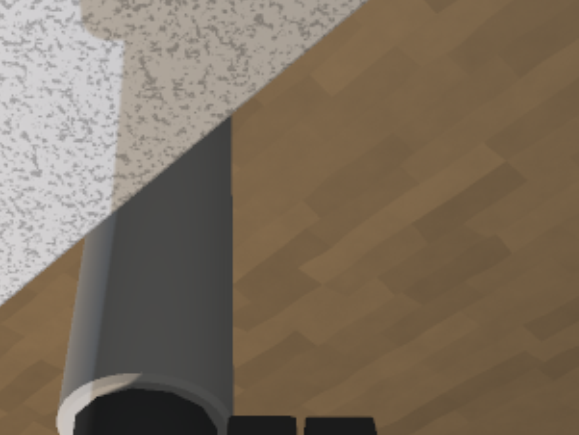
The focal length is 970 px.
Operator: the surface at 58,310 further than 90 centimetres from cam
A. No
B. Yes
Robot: B
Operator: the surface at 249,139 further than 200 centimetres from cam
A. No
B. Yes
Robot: A
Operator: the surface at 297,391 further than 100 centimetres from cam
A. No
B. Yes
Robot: B
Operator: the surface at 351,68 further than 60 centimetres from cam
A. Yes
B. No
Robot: A
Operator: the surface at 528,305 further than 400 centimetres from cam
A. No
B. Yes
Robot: A
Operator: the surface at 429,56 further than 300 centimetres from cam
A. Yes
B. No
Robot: B
